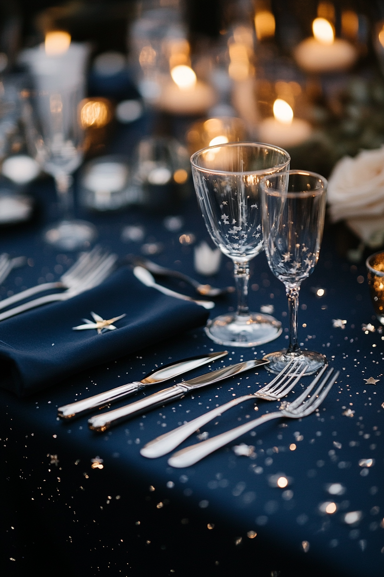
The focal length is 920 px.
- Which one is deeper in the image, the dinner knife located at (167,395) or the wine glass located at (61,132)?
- the wine glass
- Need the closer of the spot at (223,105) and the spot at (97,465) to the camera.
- the spot at (97,465)
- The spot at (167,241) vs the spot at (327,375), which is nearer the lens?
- the spot at (327,375)
